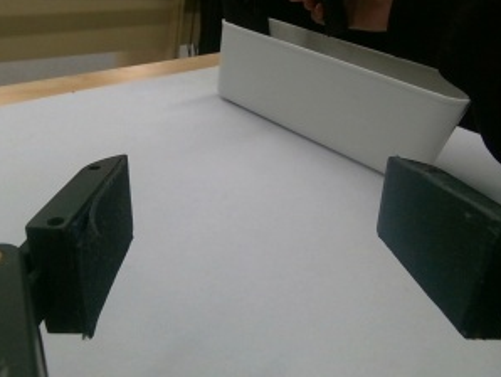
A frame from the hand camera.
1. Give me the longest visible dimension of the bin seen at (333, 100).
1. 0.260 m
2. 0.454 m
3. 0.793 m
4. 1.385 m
1.
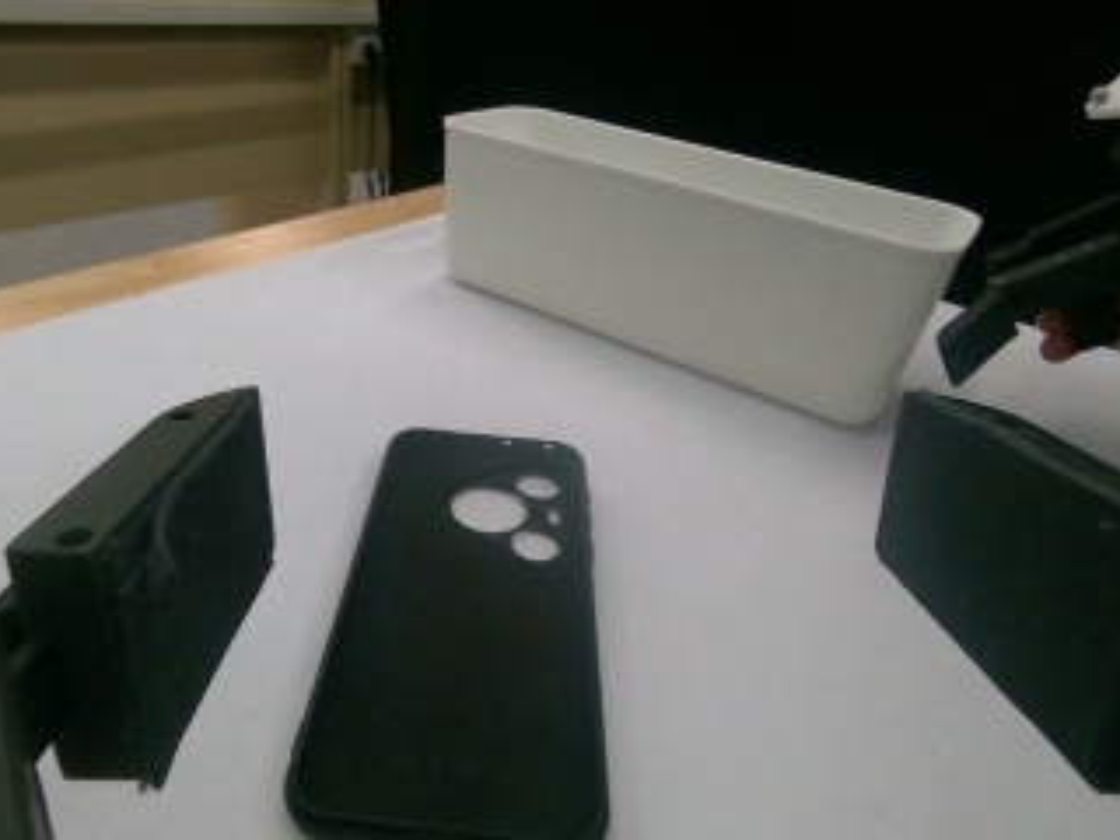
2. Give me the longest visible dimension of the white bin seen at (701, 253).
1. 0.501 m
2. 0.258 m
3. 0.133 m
2.
